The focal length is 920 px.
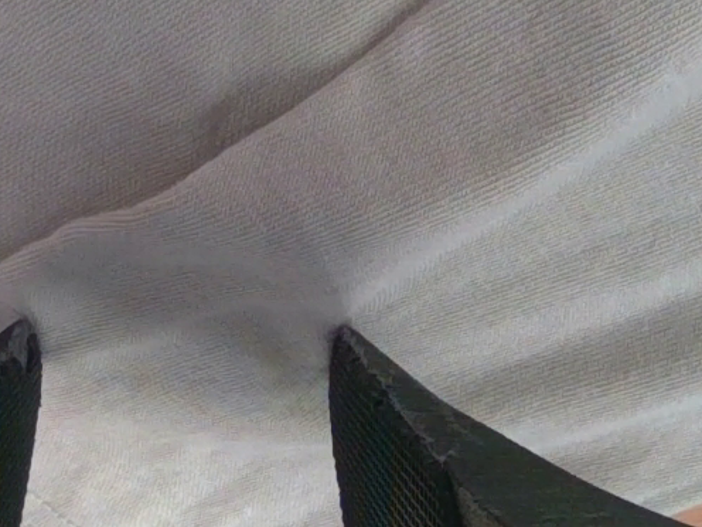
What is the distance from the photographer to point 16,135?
0.122 m

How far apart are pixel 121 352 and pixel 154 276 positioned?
0.019m

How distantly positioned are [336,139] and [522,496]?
0.055 metres

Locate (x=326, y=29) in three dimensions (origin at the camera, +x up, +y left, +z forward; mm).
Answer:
(29, 4, 114)

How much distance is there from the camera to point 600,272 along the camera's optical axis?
0.144m

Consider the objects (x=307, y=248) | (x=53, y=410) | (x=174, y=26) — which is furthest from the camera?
(x=53, y=410)

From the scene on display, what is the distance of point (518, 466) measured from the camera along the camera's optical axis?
0.314 feet

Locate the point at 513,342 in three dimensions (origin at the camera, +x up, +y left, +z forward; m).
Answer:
(-0.012, -0.025, 0.154)

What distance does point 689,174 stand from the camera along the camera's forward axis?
0.132 metres

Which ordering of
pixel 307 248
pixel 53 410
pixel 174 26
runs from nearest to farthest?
pixel 174 26, pixel 307 248, pixel 53 410

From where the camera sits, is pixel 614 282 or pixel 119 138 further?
pixel 614 282

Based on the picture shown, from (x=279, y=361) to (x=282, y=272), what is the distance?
0.86 inches

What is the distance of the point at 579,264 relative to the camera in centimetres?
14.3

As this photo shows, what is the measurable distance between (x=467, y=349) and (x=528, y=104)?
49mm

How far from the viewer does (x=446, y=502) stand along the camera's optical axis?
0.086 m

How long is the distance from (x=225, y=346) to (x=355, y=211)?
36 mm

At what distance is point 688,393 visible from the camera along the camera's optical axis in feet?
0.528

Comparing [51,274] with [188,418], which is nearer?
[51,274]

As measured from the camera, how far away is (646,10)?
11.2 centimetres

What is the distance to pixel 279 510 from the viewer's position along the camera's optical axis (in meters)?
0.181

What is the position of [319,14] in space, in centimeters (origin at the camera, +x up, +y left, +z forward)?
(3.1, 0.4, 11.3)
